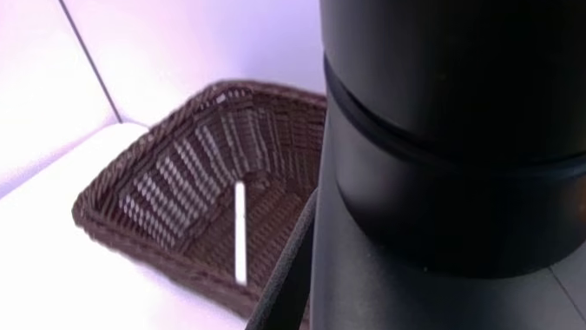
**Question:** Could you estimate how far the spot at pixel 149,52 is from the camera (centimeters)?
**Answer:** 61.6

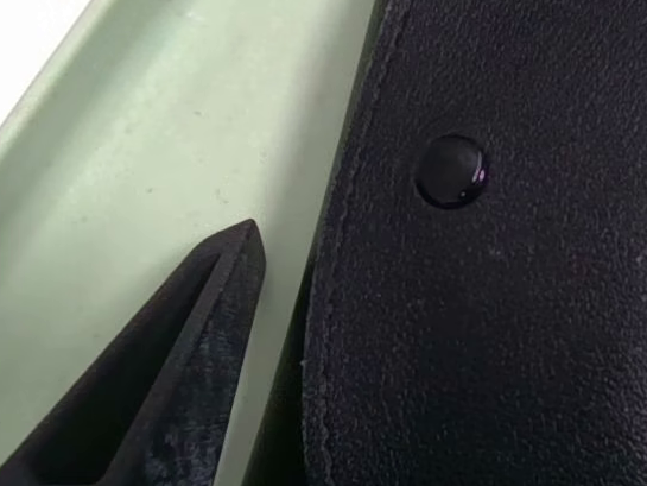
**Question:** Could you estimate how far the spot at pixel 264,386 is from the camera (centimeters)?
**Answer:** 13.8

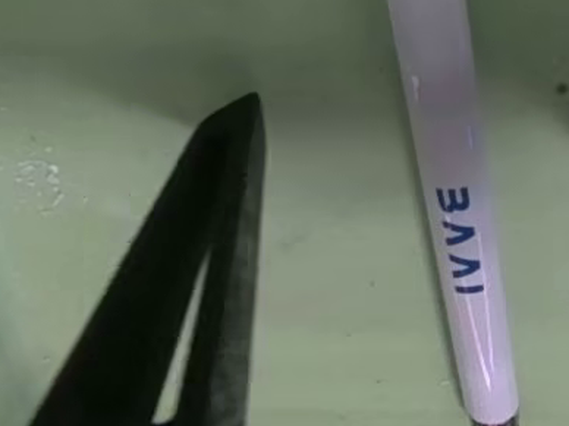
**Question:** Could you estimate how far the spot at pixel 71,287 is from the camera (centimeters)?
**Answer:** 15.2

